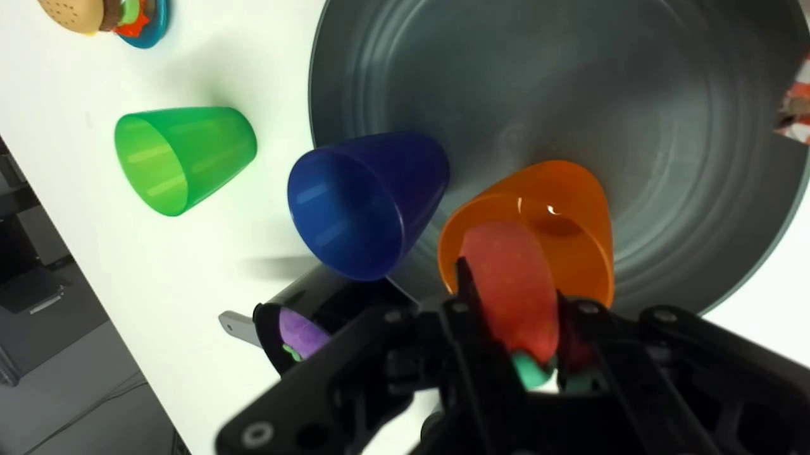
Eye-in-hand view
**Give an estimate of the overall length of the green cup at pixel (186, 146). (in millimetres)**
98 millimetres.

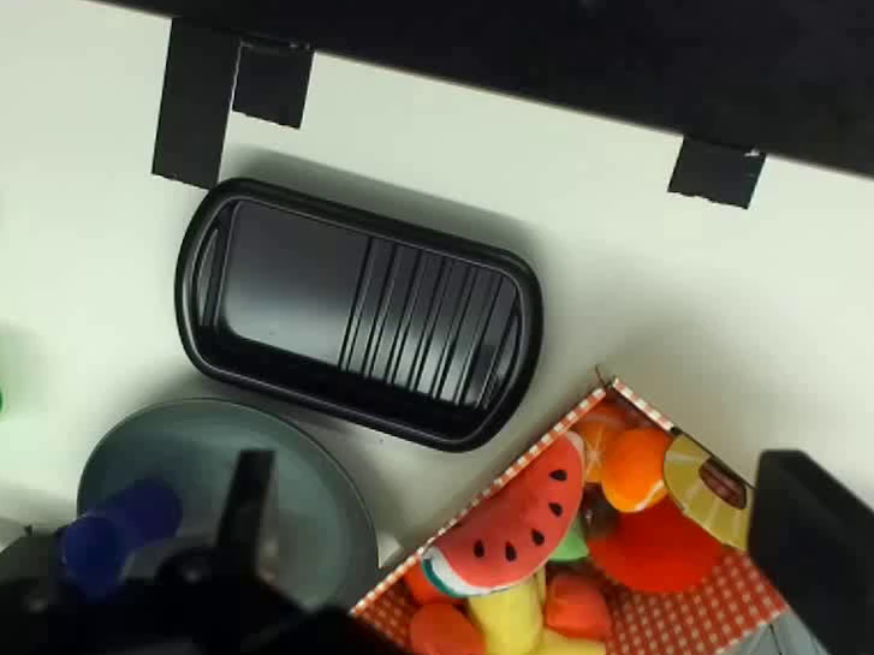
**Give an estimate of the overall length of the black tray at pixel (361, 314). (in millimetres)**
259 millimetres.

